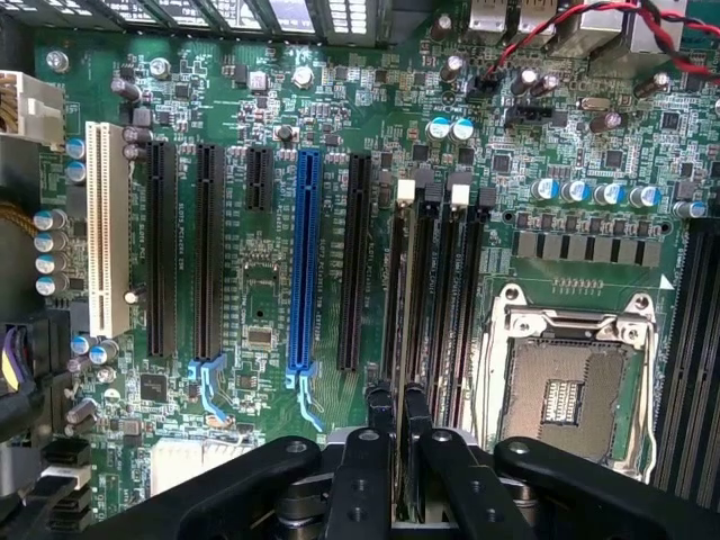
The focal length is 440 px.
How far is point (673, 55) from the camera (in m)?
0.08
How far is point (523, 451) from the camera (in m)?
0.10
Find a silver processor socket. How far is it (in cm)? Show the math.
Pixel: (567, 389)
Edge pixels: (479, 355), (651, 387)
Apparent size = √((651 - 479)² + (387 - 355)²) = 175 px
Real size ≈ 7.8 cm
Distance from the camera = focal length · real size / apparent size = 440 · 7.8 / 175 = 19.6 cm
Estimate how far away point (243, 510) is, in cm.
8.8
